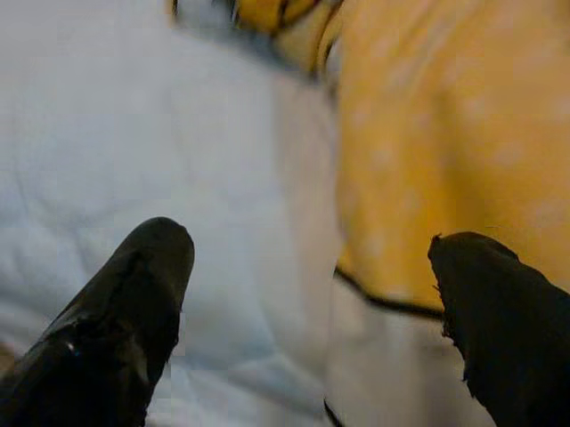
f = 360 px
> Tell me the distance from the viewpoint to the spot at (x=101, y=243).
Estimated at 23.4 centimeters.
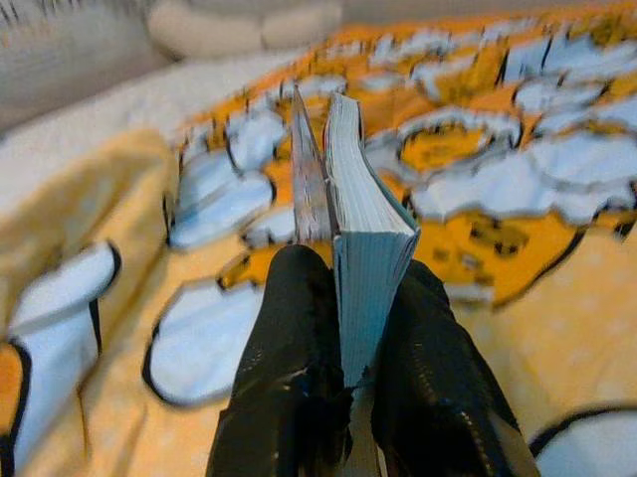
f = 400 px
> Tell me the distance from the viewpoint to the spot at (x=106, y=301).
Estimated at 32.0 centimeters.
